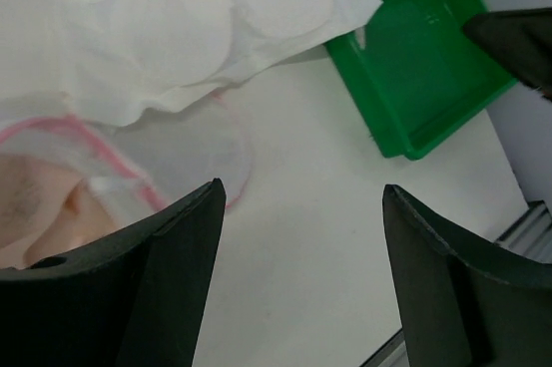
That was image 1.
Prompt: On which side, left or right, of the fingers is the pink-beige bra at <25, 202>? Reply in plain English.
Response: Left, no doubt.

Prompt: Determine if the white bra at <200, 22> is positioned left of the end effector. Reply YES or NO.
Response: YES

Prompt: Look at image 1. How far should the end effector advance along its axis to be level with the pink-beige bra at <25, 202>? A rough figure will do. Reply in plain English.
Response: 5 cm more.

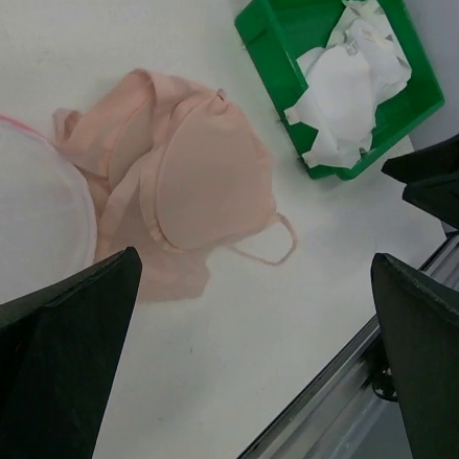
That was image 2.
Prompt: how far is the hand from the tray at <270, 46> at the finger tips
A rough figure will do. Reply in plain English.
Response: About 38 cm straight-line.

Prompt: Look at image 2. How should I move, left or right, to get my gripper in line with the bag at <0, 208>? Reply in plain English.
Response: Going by the photo, left.

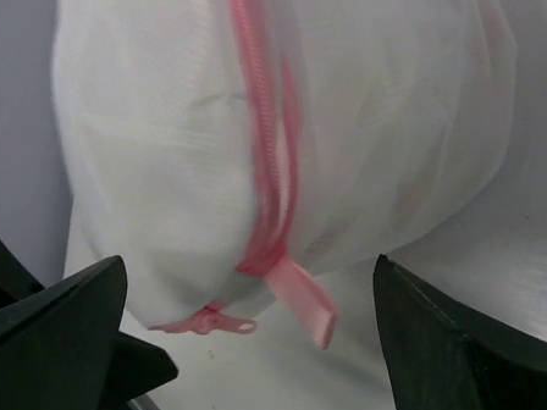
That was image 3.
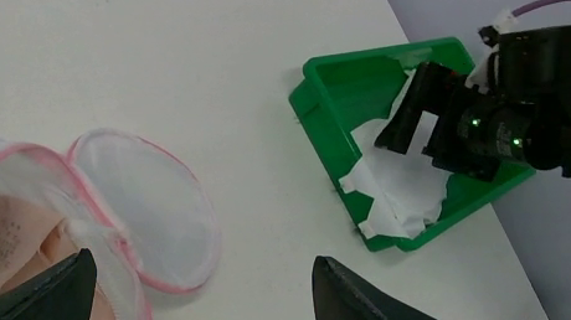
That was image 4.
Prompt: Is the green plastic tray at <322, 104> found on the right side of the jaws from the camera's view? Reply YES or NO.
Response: YES

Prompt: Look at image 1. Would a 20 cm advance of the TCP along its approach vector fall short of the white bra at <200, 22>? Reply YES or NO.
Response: YES

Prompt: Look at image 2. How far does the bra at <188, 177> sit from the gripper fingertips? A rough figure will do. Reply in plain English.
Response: Something like 19 cm.

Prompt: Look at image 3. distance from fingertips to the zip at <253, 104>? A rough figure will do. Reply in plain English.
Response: The fingertips are 6 cm from the zip at <253, 104>.

